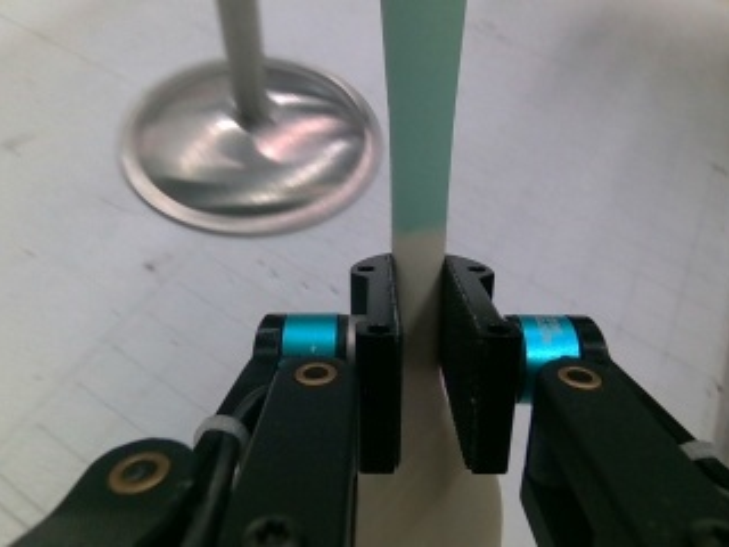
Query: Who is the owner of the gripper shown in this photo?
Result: The owner of the gripper cannot be determined from the photo.
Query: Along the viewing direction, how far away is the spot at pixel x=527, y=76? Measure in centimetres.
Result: approximately 35.4 centimetres
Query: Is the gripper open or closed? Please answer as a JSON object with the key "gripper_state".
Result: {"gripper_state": "closed"}
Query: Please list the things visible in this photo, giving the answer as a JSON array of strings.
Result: ["black gripper with bright blue parts", "long green and cream object", "round shiny metal base with an upright rod", "pale surface with faint lines and marks"]
